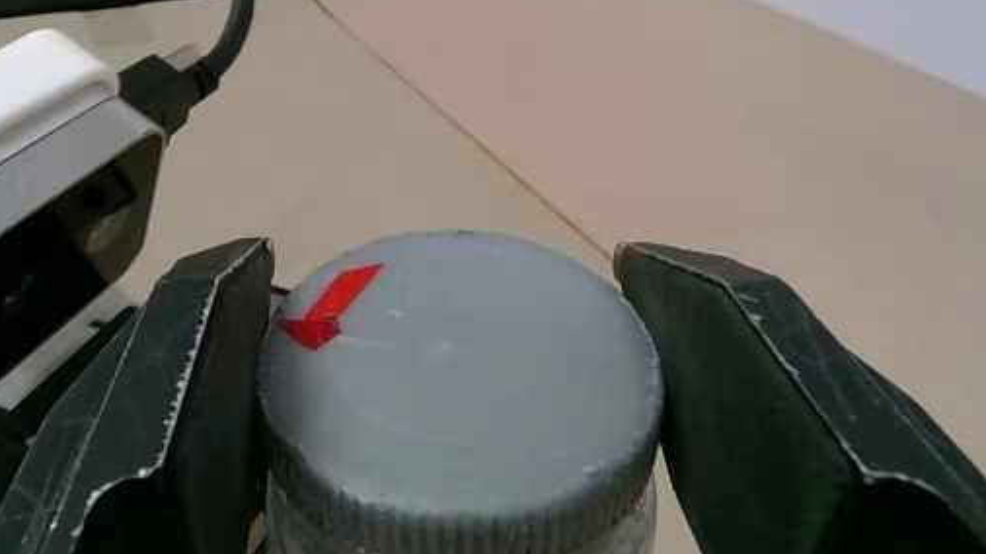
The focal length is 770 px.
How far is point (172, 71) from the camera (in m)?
0.160
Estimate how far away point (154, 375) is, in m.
0.066
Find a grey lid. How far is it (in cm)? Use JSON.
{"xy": [456, 393], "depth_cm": 8.0}
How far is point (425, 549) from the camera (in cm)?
7.2
